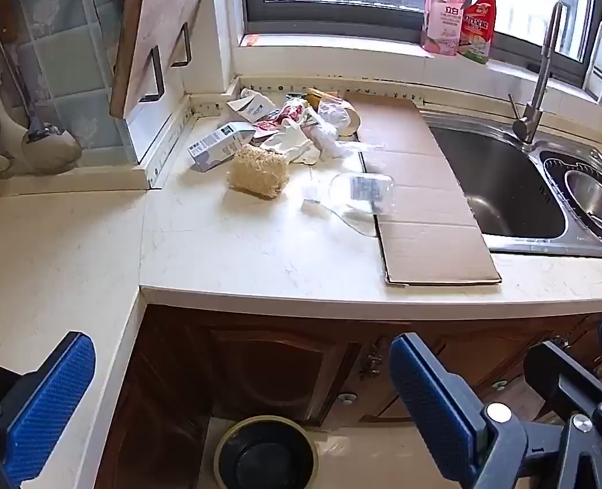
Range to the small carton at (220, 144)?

Around 0.531 meters.

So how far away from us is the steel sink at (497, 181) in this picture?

Around 0.774 meters.

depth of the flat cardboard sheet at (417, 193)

Around 0.520 meters.

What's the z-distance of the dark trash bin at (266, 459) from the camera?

Around 0.879 meters.

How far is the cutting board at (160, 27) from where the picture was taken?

Around 0.375 meters.

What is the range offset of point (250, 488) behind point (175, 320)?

Around 0.339 meters.

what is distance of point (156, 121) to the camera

Around 0.542 meters.

